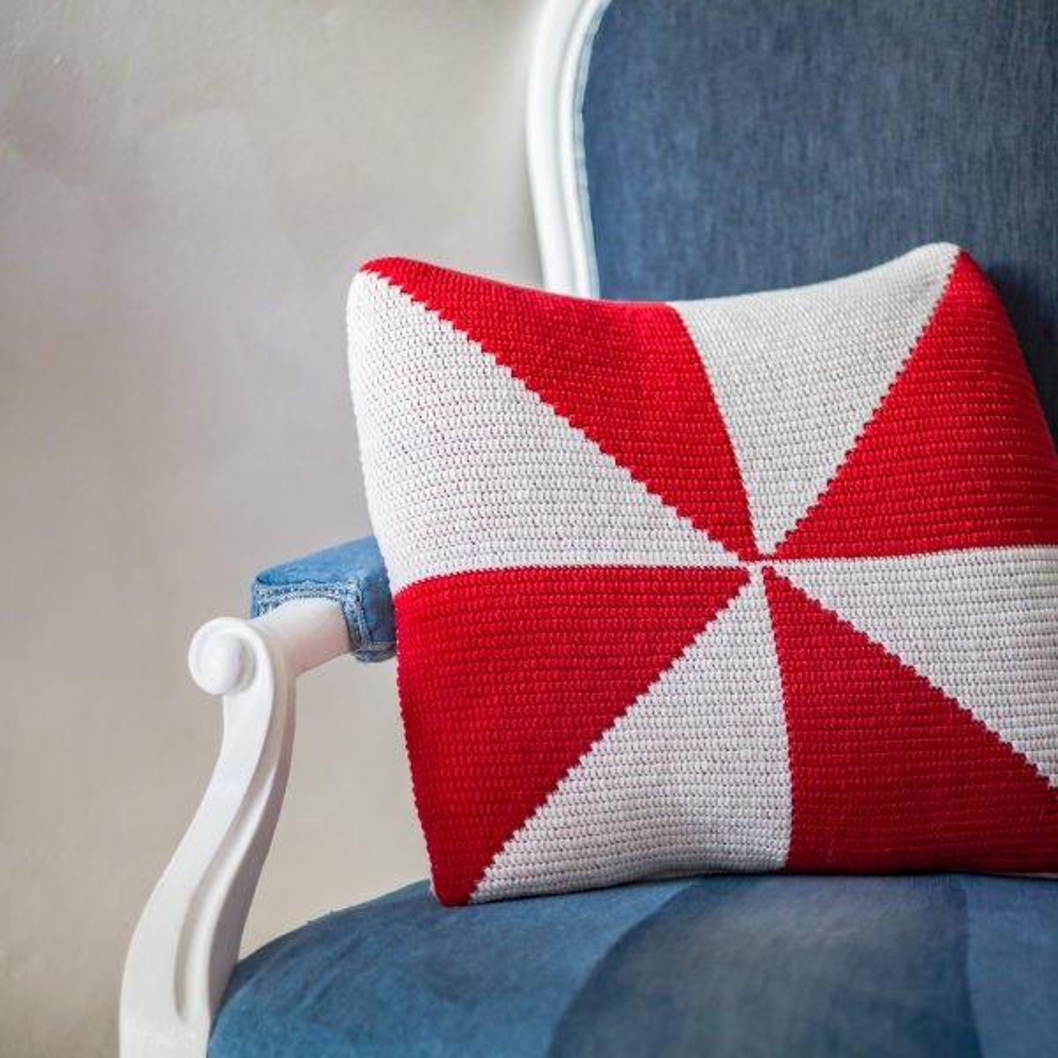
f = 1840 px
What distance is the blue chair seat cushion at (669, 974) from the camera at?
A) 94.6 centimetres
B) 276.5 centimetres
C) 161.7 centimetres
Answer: A
